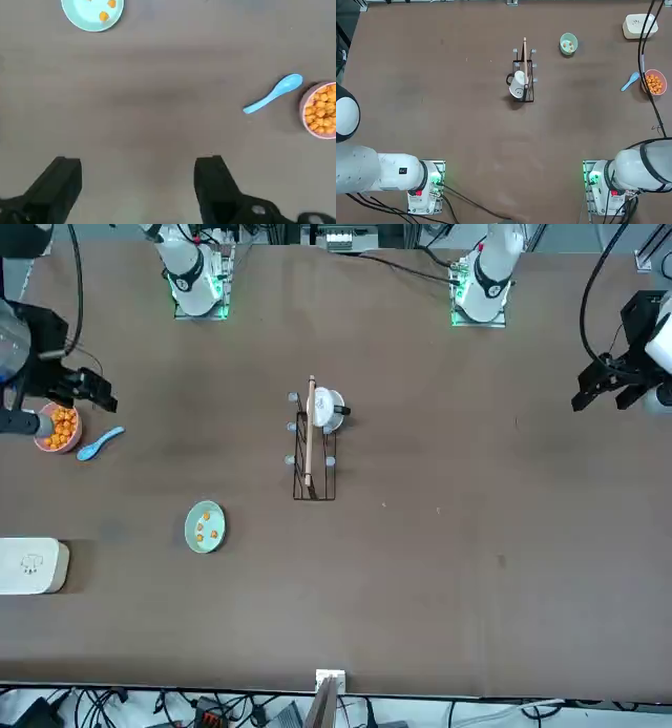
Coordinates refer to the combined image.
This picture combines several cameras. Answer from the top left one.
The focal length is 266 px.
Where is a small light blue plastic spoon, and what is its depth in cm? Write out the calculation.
Pixel: (272, 94)
Edge pixels: (243, 109), (302, 76)
Size in the image = √((302 - 243)² + (109 - 76)²) = 68 px
Actual size ≈ 15.2 cm
Distance from the camera = focal length × actual size / size in the image = 266 × 15.2 / 68 = 59.5 cm
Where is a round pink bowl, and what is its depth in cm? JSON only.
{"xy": [331, 110], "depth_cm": 60.2}
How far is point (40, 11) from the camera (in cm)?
55.2
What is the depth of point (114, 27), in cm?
56.7
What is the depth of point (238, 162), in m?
0.671
